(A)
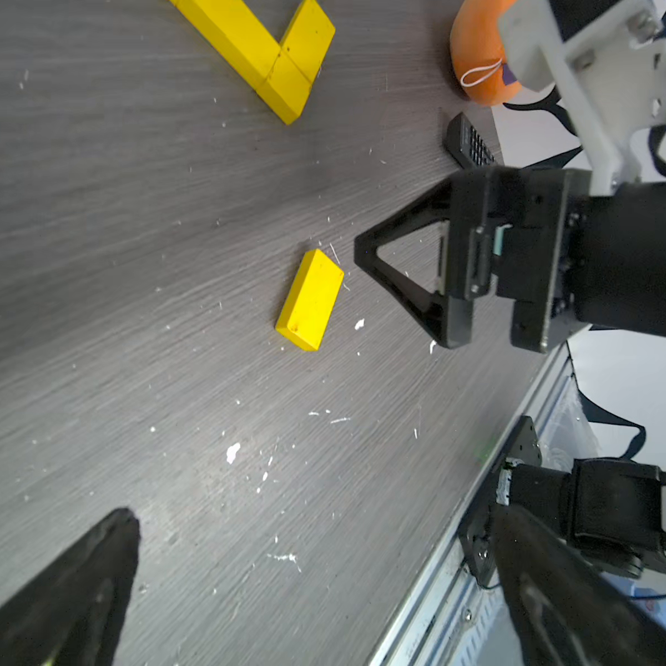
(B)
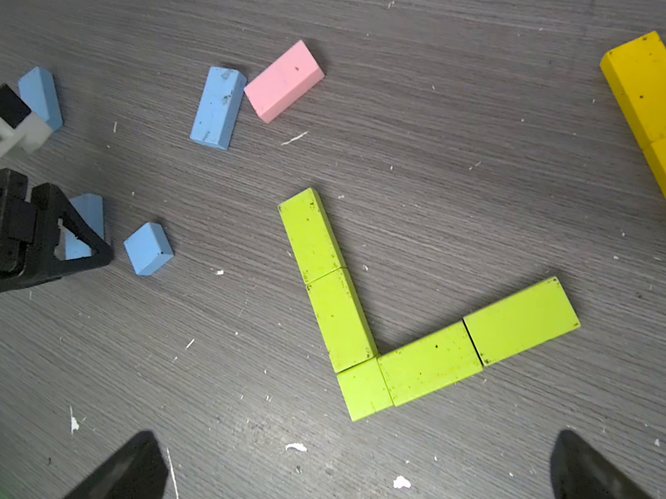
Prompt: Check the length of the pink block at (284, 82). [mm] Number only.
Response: 61

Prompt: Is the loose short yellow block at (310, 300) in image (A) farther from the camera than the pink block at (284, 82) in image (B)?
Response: No.

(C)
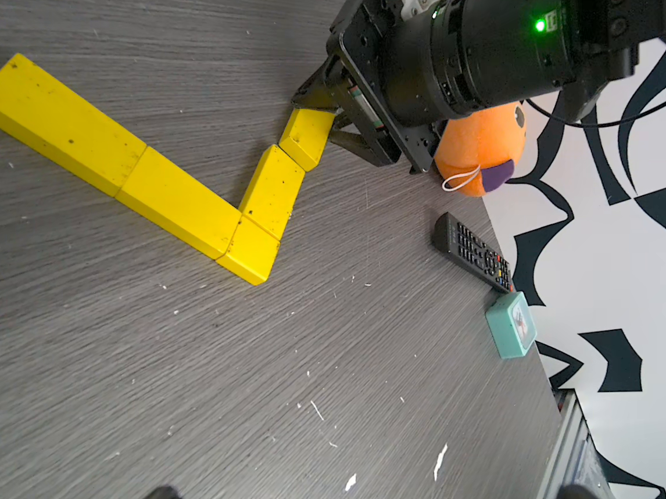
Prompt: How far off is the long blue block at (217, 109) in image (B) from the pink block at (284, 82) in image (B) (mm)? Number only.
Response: 62

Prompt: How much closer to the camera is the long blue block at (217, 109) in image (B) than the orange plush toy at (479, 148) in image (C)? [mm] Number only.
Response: 52

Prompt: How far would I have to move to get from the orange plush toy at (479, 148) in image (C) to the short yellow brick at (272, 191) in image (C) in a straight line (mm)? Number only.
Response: 222

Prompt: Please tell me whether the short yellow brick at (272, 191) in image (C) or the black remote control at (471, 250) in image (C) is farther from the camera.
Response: black remote control

